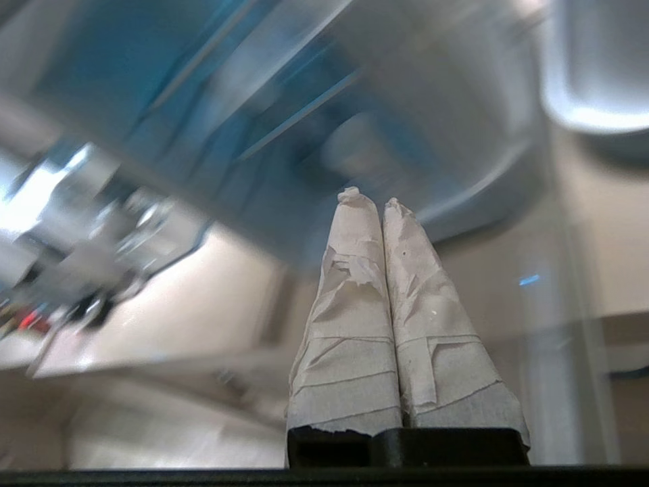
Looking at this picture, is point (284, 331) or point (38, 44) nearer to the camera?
point (38, 44)

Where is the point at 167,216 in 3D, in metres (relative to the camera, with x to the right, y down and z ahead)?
(-0.398, -0.069, 1.137)

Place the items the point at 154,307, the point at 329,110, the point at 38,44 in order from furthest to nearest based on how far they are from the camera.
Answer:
the point at 154,307
the point at 329,110
the point at 38,44

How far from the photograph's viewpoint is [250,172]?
0.614 m

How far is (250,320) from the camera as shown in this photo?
0.762 meters

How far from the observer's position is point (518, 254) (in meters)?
0.441

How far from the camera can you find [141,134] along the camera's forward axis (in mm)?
519

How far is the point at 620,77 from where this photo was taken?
428 mm

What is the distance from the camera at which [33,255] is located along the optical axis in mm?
1371

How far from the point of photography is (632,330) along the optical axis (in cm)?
36.4

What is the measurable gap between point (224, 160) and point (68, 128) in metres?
0.182

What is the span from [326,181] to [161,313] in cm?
65.8

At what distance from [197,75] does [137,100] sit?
95 mm

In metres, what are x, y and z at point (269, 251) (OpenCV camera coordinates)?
(-0.074, 0.012, 0.602)

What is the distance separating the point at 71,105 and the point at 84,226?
35.80 inches

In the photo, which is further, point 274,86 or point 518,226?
point 274,86

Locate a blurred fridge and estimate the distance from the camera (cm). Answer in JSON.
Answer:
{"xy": [286, 101], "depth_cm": 60.1}

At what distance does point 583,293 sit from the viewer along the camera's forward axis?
0.375 m
